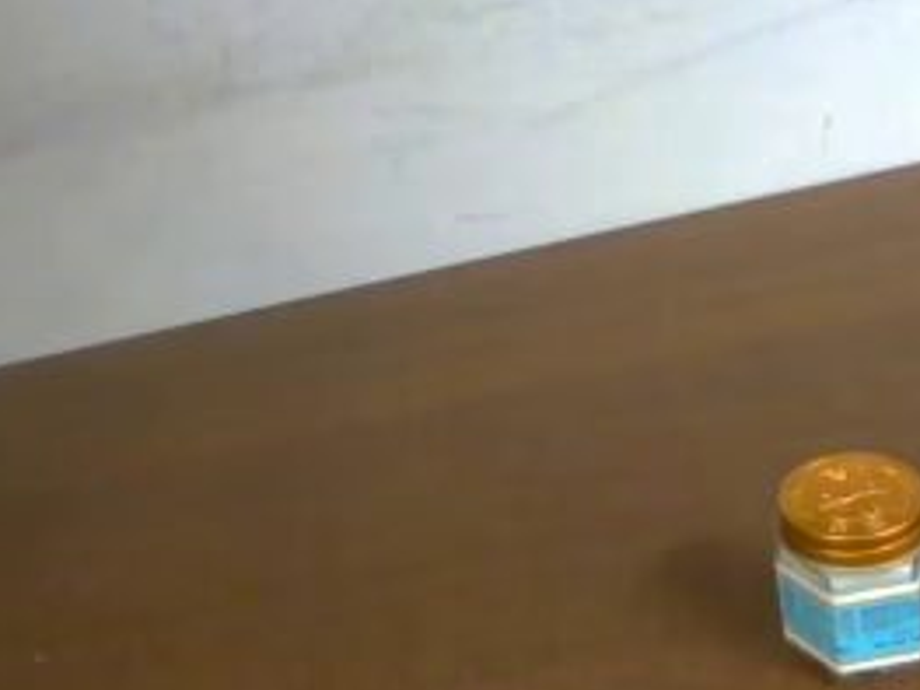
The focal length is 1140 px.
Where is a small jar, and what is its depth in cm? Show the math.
Pixel: (858, 586)
Edges: (857, 453), (857, 674)
Apparent size = 674 - 453 = 221 px
Actual size ~ 6.1 cm
Distance from the camera = focal length * actual size / apparent size = 1140 * 6.1 / 221 = 31.5 cm
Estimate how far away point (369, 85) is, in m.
0.585
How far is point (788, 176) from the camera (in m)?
0.614
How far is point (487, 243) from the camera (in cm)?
63.0
